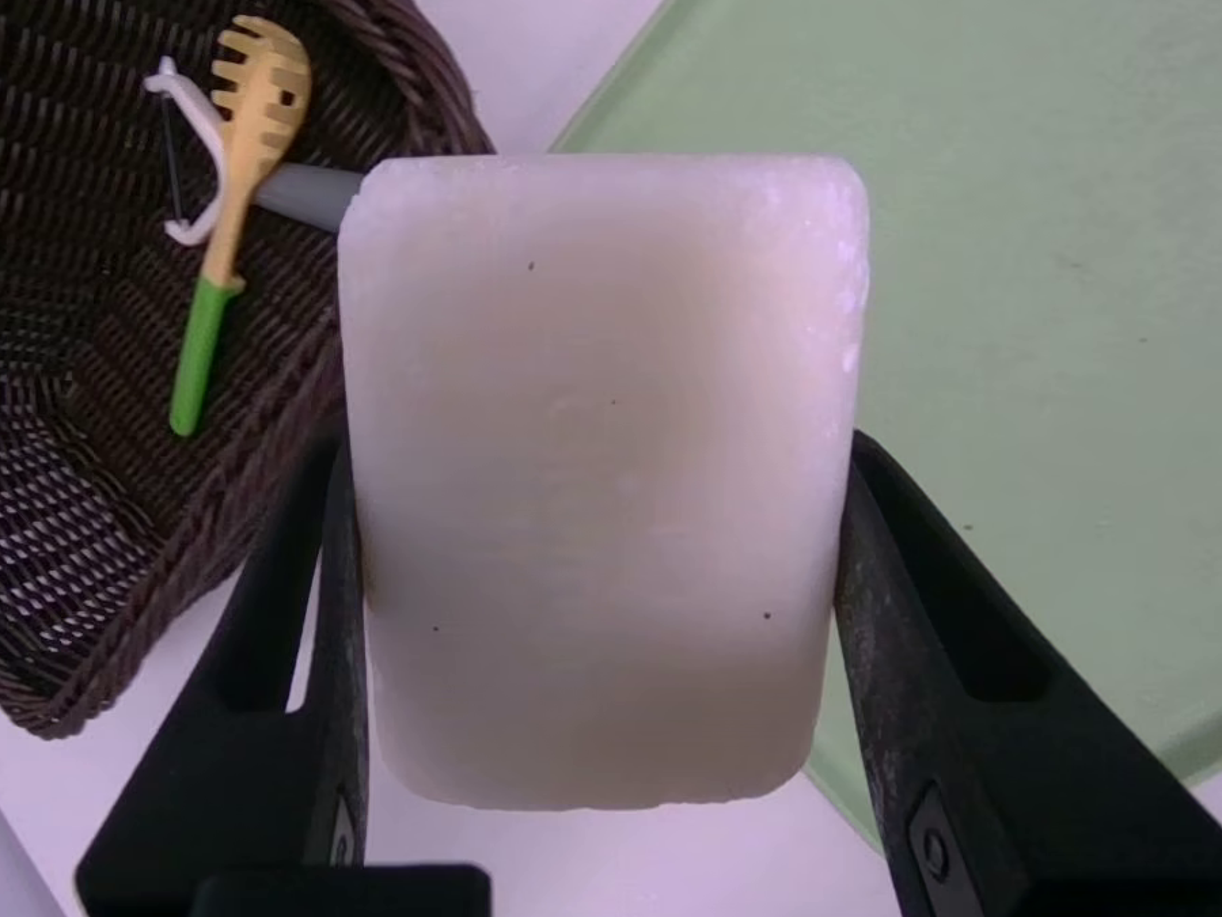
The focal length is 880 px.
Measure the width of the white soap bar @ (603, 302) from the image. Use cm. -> 6.3cm
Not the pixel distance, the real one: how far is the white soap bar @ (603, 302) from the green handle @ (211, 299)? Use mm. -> 278mm
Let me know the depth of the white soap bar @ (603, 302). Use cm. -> 10.4cm
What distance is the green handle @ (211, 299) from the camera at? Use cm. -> 34.3cm
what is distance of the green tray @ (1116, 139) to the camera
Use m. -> 0.230m
